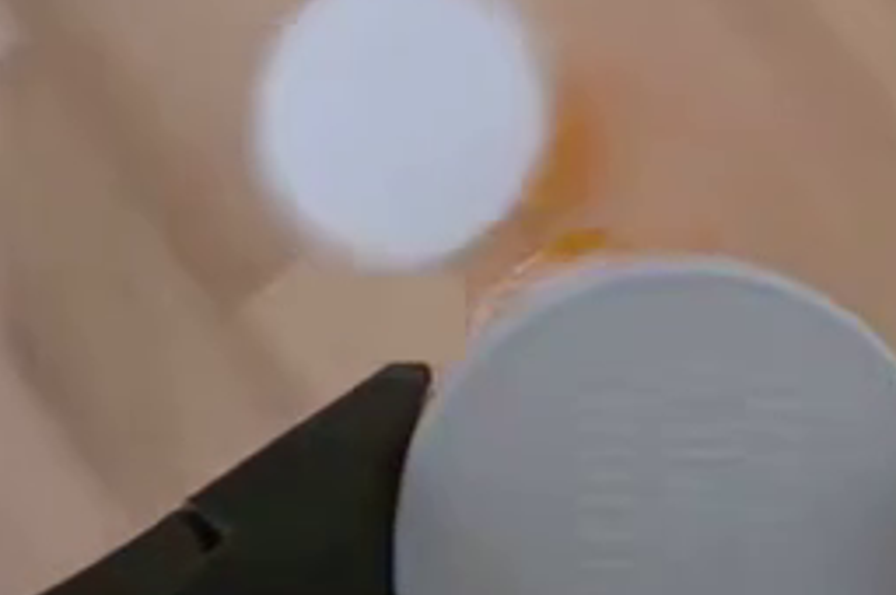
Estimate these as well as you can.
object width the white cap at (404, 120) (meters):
0.05
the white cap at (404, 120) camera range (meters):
0.17
